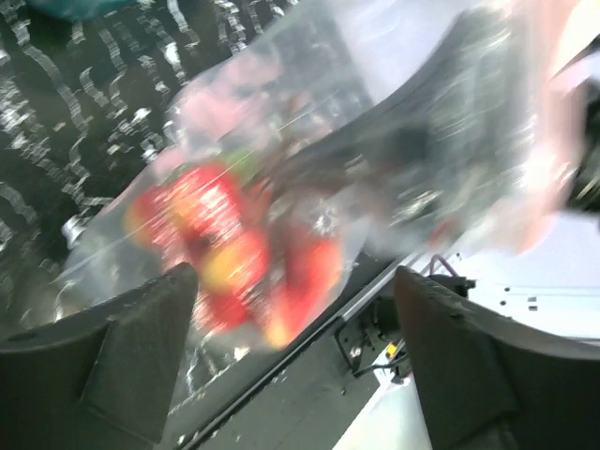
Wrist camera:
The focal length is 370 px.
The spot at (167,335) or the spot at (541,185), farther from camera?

The spot at (541,185).

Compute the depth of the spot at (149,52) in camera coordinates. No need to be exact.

Approximately 42 cm.

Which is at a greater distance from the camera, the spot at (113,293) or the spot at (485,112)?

The spot at (113,293).

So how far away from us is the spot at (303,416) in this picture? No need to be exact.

Approximately 43 cm.

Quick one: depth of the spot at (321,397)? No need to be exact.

Approximately 45 cm.

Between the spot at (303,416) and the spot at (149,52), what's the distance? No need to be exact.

Approximately 46 cm.

